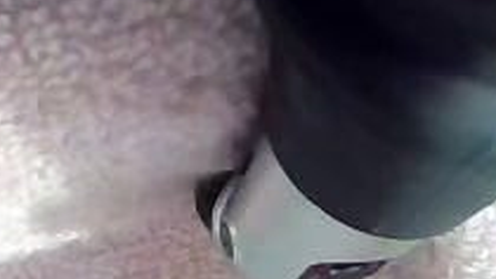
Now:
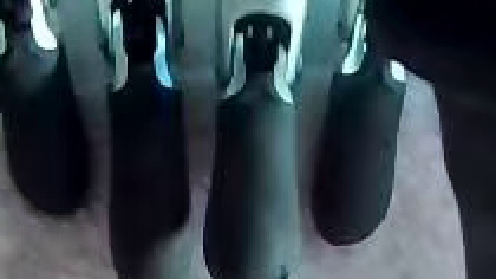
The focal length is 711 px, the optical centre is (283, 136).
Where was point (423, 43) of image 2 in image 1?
on the gripper
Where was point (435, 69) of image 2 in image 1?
on the gripper
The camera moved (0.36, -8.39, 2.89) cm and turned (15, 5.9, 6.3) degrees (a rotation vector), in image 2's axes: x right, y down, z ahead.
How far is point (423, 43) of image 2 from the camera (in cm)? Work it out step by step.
Same point in image 1: it moves with the camera, so can't triangulate
Depth ~ 6.0 cm
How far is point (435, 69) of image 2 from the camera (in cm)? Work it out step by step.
Same point in image 1: it moves with the camera, so can't triangulate
Depth ~ 6.1 cm
